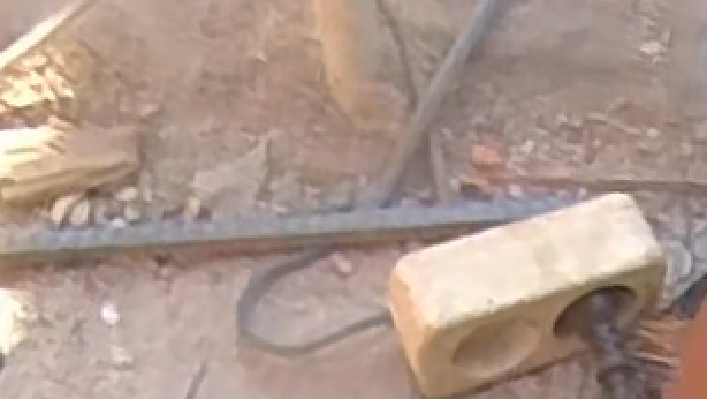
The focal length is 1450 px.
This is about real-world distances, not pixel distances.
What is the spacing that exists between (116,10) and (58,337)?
15.3 cm

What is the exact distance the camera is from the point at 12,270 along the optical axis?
25.16 inches

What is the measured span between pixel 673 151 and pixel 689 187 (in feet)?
0.059

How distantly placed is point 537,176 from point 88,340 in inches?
8.04

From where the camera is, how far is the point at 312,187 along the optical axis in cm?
64.9

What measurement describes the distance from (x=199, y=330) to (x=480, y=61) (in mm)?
171

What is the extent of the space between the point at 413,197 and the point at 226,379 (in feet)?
0.380

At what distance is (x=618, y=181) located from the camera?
0.632m

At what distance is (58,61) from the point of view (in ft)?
2.212

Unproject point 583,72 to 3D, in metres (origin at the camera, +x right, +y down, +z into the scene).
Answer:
(0.102, -0.056, 0.641)

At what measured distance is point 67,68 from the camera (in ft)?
2.207

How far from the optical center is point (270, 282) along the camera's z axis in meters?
0.631

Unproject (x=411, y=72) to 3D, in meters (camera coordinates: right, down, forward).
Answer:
(0.026, -0.056, 0.642)

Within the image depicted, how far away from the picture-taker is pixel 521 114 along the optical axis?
2.119ft

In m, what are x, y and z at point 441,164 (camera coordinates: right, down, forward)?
(0.039, -0.015, 0.645)

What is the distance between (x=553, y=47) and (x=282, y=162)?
130mm

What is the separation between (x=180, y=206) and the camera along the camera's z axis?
65.1cm

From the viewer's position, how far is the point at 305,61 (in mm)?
657
